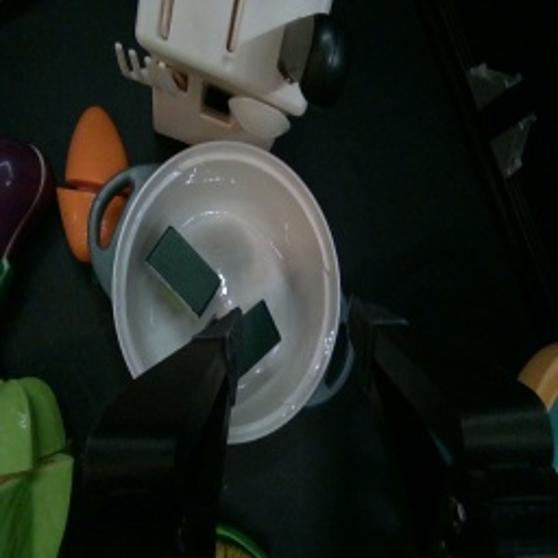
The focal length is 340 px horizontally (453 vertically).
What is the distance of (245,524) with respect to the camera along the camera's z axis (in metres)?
0.241

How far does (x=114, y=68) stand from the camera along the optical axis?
256mm
